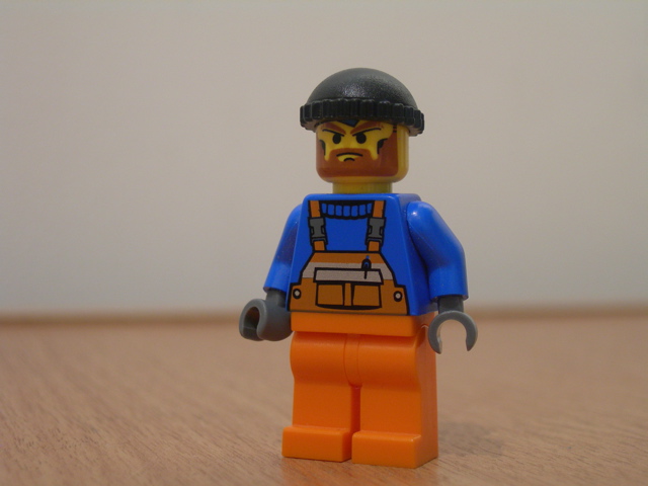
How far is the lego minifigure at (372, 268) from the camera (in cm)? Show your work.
Edge pixels: (398, 80), (286, 458)
True span ≈ 4.3 cm
Span in the image = √((398 − 286)² + (458 − 80)²) = 394 px
Focal length ≈ 1350 px
Distance = focal length × true span / span in the image = 1350 × 4.3 / 394 = 14.7 cm
